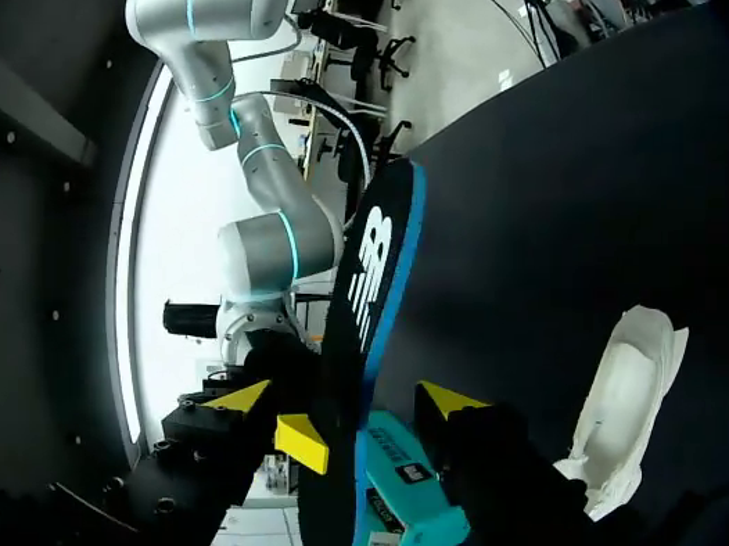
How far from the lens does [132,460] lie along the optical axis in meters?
2.14

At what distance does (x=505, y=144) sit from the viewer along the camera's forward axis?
1.365 ft

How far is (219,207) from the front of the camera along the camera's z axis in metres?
2.81

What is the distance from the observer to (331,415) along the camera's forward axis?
0.13 m

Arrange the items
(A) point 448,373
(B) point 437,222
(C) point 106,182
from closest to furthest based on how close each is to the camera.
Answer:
(A) point 448,373
(B) point 437,222
(C) point 106,182

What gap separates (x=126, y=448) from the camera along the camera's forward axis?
6.903 ft

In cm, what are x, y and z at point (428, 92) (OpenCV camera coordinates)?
(54.6, -147.1, 202.5)

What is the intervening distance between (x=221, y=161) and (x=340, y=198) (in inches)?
55.84

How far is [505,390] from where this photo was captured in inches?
15.24

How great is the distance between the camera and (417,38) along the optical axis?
212.6cm

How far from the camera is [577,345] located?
0.940 ft

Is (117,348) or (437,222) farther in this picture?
(117,348)

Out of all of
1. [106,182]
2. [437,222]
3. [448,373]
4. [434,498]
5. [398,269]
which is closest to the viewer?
[398,269]

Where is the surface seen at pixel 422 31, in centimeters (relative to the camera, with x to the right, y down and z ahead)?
(58.8, -229.2, 204.0)

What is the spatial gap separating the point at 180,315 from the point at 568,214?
2.31 meters

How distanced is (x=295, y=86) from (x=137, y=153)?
1776mm

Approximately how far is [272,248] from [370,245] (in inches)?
9.27

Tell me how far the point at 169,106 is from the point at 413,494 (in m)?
4.01

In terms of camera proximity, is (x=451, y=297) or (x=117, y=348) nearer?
(x=451, y=297)

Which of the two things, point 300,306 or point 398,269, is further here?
point 300,306

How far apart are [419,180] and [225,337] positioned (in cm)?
28.4

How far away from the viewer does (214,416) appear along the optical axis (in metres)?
0.08

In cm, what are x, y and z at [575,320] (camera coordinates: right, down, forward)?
(26.6, 5.9, 29.3)
